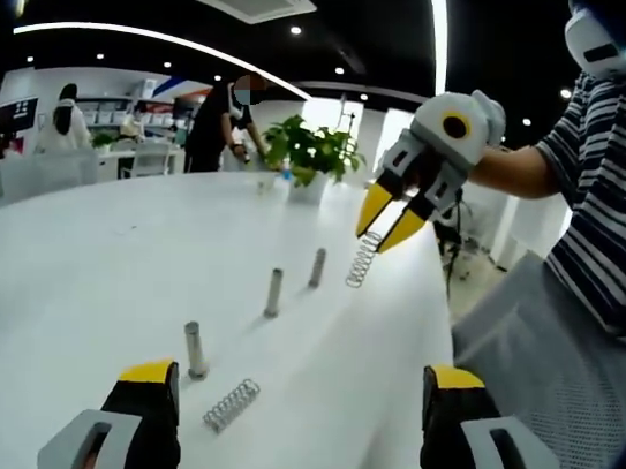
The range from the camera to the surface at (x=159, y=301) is 24 cm.
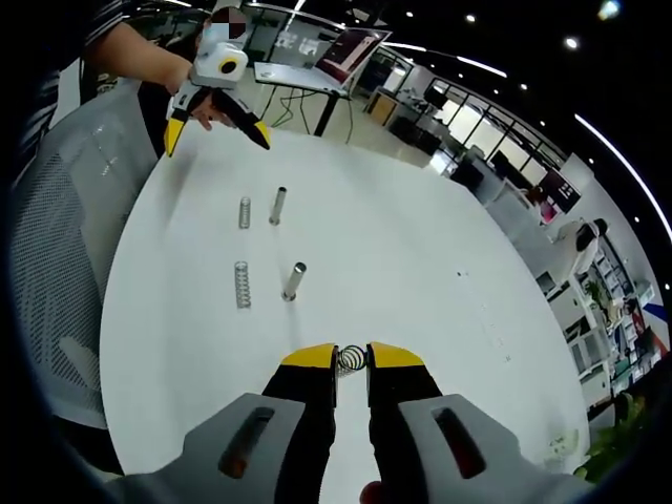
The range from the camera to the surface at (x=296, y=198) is 37 cm.
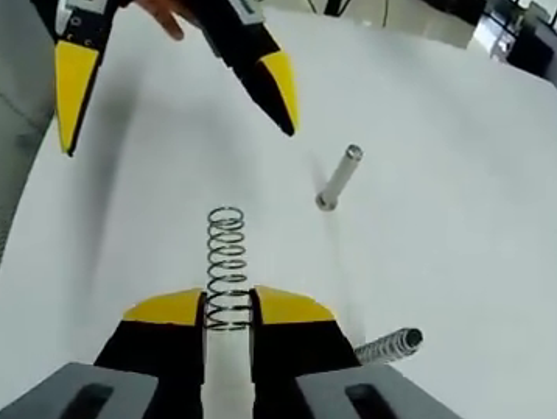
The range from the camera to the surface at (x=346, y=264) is 23 cm.
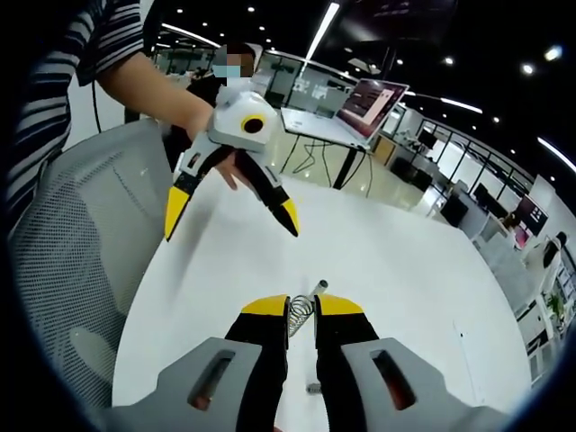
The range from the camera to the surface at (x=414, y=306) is 29 cm.
